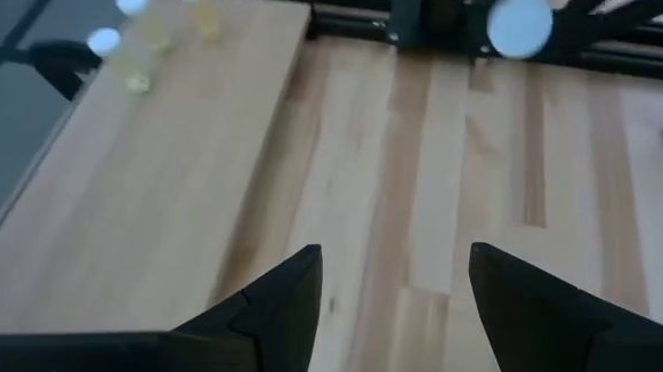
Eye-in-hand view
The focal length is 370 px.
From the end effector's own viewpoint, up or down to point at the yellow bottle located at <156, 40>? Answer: That's a move up.
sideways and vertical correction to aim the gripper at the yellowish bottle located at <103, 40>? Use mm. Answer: Shift 238mm left and 75mm up.
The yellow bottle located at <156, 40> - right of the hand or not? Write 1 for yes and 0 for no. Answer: 0
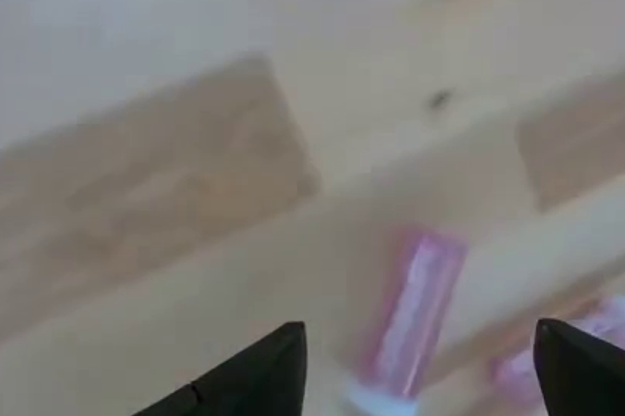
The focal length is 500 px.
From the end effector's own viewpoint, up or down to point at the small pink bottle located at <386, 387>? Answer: That's a move down.
